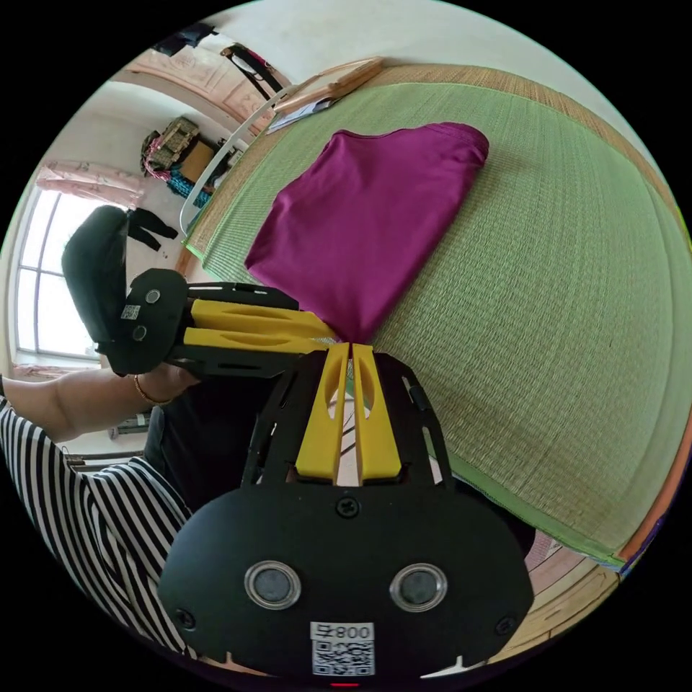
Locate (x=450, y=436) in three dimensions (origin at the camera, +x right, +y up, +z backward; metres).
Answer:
(0.111, -0.084, -0.179)

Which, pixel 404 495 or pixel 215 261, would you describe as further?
pixel 215 261

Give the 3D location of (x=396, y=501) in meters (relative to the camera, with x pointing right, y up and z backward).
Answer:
(0.015, -0.040, -0.045)

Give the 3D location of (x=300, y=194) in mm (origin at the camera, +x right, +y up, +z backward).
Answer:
(-75, 286, -293)

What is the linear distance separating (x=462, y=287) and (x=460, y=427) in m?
0.147

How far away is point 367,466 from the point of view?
61 millimetres

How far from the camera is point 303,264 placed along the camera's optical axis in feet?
0.928

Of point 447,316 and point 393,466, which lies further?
point 447,316

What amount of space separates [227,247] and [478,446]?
0.608 metres

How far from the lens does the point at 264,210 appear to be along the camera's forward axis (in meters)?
0.366

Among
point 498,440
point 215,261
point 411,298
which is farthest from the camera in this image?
point 215,261

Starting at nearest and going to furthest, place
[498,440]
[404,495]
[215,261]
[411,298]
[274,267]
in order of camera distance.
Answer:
[404,495], [498,440], [411,298], [274,267], [215,261]

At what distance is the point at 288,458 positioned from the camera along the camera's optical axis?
62mm

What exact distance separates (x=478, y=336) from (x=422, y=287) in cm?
8.2

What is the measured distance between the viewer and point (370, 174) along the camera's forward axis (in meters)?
0.251

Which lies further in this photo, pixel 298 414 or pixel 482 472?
pixel 482 472

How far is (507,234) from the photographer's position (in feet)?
0.549

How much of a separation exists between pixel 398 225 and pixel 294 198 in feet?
0.672

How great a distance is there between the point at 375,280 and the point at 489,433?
21.1 cm

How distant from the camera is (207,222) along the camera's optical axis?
0.546 m

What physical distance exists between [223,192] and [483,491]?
104.1cm

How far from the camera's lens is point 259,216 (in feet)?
1.223

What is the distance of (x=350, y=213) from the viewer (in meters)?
0.261
